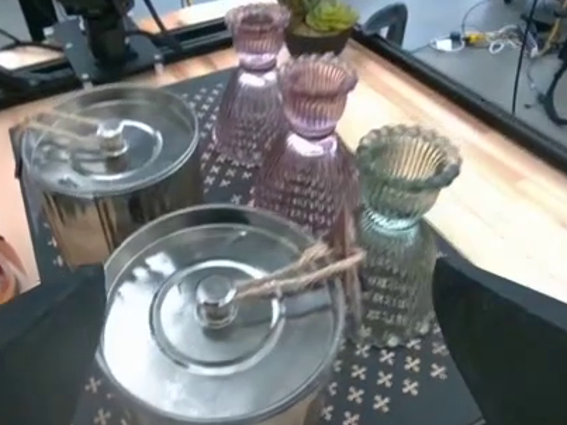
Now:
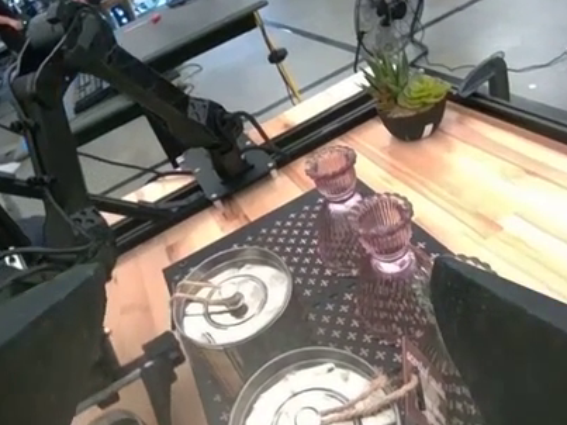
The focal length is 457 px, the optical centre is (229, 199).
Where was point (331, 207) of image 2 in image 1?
[243, 80]
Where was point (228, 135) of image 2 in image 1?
[117, 6]
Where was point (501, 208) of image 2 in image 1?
hidden
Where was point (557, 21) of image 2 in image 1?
[429, 15]
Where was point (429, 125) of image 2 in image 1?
[330, 53]
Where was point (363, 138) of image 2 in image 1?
hidden
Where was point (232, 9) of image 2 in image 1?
out of view
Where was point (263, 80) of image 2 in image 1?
out of view
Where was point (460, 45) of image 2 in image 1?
hidden
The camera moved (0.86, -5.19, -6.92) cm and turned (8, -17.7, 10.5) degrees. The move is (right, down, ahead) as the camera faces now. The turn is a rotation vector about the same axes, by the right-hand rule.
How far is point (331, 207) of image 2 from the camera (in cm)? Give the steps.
Same point in image 1: (243, 80)
Lens distortion: small
Without the rotation = (243, 80) rotated by (-8, 17.7, -10.5) degrees = (370, 128)
Shift in y = 128 - 207 = -79 px
Pixels from centre = 128 - 199 = -71 px
Depth = (focal length × move down - pixels from centre × move ahead) / shift = (457 × (-5.19) - (-71) × (-6.92)) / (-79) = (-2371.83 - 491.32) / (-79) = -2863.15 / (-79) = 36.2 cm
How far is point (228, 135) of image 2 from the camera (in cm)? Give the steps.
Same point in image 1: (117, 6)
Lens distortion: small
Without the rotation = (117, 6) rotated by (-8, 17.7, -10.5) degrees = (237, 92)
Shift in y = 92 - 135 = -43 px
Pixels from centre = 92 - 199 = -107 px
Depth = (focal length × move down - pixels from centre × move ahead) / shift = (457 × (-5.19) - (-107) × (-6.92)) / (-43) = (-2371.83 - 740.44) / (-43) = -3112.27 / (-43) = 72.4 cm
